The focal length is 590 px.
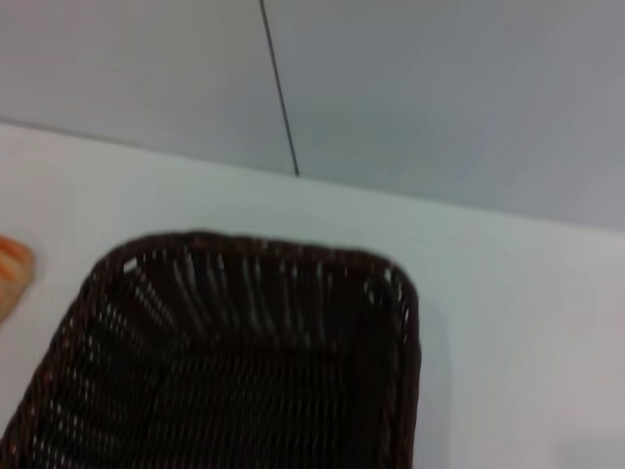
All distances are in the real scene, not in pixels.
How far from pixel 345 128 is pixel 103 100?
249 mm

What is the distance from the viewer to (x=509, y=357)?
1.444 ft

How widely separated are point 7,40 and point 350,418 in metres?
0.451

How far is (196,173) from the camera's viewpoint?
577 mm

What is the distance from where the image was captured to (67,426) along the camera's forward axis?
363 millimetres

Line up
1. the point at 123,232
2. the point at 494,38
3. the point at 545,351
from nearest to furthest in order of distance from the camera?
the point at 494,38
the point at 545,351
the point at 123,232

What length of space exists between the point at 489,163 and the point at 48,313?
1.226ft

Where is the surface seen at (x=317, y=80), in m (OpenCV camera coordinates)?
(-0.001, -0.114, 0.435)

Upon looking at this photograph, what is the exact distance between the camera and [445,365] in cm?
43.6

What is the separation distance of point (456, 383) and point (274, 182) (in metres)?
0.248

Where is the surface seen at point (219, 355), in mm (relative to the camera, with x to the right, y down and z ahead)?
(-77, 92, 458)

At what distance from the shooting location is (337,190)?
0.544 meters

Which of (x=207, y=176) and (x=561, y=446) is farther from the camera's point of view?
(x=207, y=176)

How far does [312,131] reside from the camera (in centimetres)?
48.5

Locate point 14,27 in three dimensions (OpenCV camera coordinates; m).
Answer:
(-0.268, -0.183, 0.525)

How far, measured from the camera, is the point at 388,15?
0.373 metres

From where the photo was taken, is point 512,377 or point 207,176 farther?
point 207,176

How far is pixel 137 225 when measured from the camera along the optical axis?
539 millimetres

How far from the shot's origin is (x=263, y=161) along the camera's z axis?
553 mm

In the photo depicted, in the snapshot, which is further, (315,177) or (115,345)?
(315,177)

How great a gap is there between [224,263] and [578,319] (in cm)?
27.2

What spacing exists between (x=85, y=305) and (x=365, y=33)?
0.831ft

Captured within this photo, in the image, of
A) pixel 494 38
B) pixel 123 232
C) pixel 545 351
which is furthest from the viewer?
pixel 123 232
